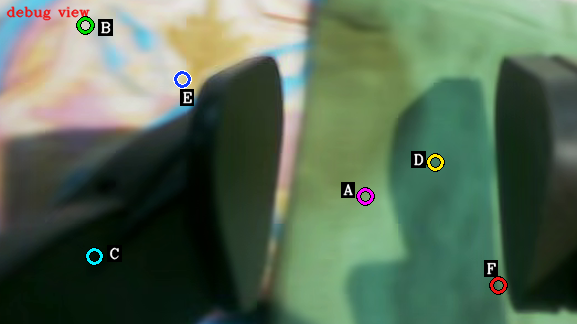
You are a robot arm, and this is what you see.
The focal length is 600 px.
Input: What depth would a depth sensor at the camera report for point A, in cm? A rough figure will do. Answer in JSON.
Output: {"estimate_cm": 13}
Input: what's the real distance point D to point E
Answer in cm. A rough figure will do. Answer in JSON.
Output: {"estimate_cm": 6}
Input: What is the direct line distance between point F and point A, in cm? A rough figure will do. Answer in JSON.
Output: {"estimate_cm": 4}
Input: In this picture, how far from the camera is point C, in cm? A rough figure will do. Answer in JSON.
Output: {"estimate_cm": 8}
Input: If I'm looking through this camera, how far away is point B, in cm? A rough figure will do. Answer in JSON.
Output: {"estimate_cm": 13}
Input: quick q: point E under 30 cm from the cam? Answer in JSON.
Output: {"estimate": true}
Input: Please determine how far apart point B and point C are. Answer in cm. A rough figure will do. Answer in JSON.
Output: {"estimate_cm": 7}
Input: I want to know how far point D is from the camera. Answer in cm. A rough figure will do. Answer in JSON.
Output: {"estimate_cm": 13}
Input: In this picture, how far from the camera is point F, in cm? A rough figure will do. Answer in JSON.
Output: {"estimate_cm": 13}
